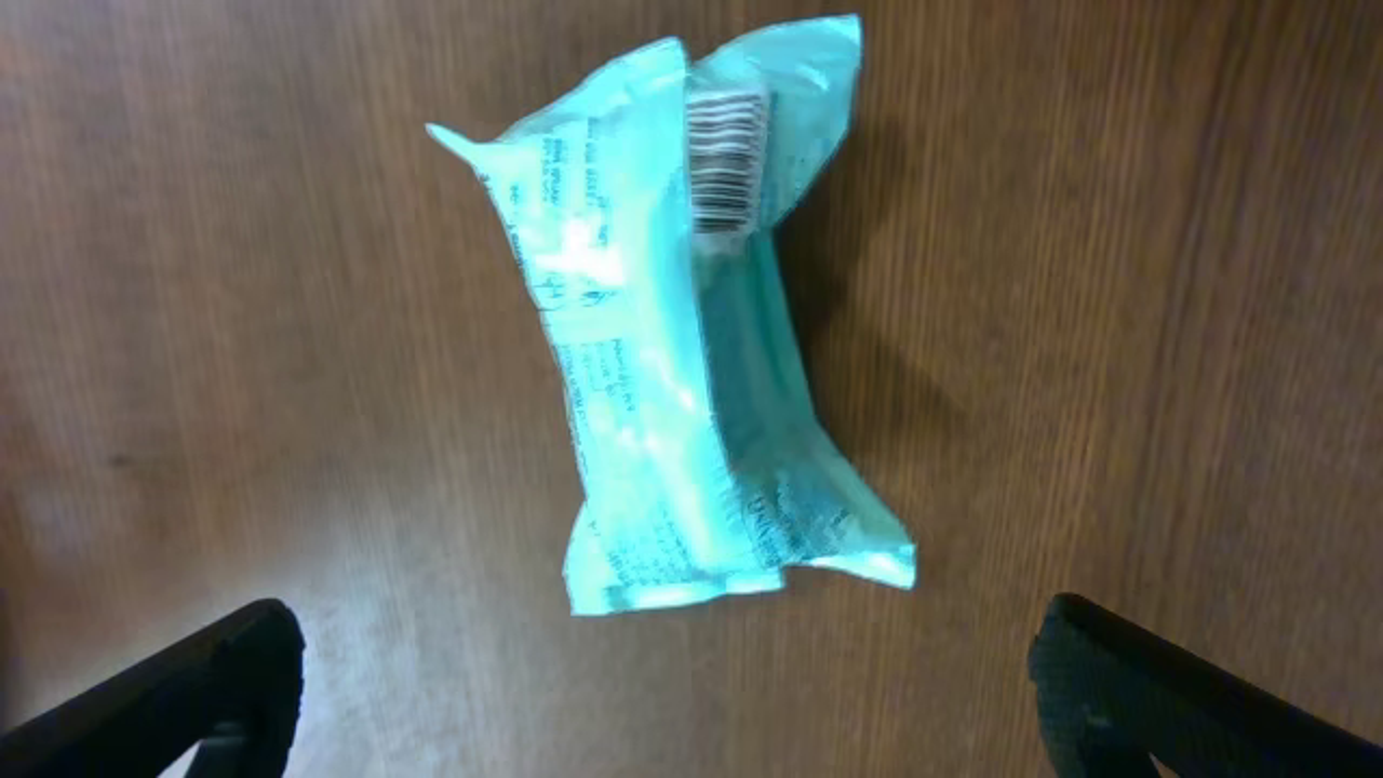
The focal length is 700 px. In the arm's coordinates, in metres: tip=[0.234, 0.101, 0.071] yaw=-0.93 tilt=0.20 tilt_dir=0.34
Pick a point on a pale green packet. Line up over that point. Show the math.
Pale green packet: pixel (727, 495)
Going straight down, the gripper lands at: (675, 517)
Offset right in the image ≈ 0.009 m
Offset up in the image ≈ 0.005 m
Image right, in the arm's axes = (cos(yaw), sin(yaw)) = (cos(-0.93), sin(-0.93)) = (0.598, -0.802)
Image up, in the arm's axes = (-sin(yaw), cos(yaw)) = (0.802, 0.598)
Move = offset right · image right + offset up · image up = 0.009 · (0.598, -0.802) + 0.005 · (0.802, 0.598) = (0.009, -0.004) m
Target = tip + move = (0.234, 0.101) + (0.009, -0.004) = (0.243, 0.097) m
Length of the move = √(0.009² + (-0.004)²) = 0.010 m
Lined up already (within 0.02 m)? 0.010 < 0.02, so yes
